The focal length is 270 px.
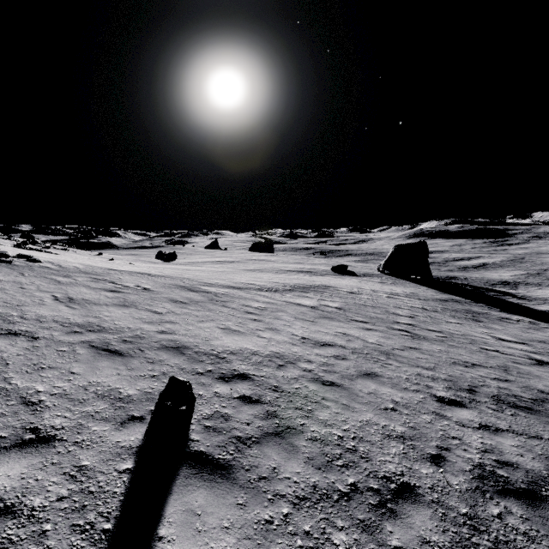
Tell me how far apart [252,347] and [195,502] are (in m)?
5.25

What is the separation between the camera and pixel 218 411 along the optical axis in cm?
579

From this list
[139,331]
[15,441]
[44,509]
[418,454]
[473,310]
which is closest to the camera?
[44,509]

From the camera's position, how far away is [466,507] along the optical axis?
4480 millimetres

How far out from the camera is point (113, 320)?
9.19 m

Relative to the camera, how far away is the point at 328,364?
342 inches

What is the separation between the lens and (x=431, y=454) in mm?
5527

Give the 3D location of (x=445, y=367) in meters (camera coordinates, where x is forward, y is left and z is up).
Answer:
(9.98, -6.22, -3.38)

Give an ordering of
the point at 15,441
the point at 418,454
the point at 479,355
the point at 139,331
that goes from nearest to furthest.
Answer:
the point at 15,441, the point at 418,454, the point at 139,331, the point at 479,355

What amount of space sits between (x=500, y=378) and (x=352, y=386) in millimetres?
6261

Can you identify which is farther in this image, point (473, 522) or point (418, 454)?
point (418, 454)

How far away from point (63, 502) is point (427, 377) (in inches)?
371

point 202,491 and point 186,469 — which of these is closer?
point 202,491

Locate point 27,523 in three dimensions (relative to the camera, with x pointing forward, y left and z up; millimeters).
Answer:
(3186, 2872, -2892)

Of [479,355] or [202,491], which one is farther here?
[479,355]

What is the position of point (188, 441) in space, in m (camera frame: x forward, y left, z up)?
(4.85, 1.52, -2.95)

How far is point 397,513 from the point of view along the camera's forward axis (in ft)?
13.8

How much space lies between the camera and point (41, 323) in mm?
7816

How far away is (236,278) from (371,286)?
49.4 feet

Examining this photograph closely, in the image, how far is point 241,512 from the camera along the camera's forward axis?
3.80 meters

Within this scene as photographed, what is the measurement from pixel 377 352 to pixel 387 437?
4.91 meters

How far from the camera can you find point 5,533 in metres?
3.06

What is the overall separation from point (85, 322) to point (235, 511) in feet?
23.9
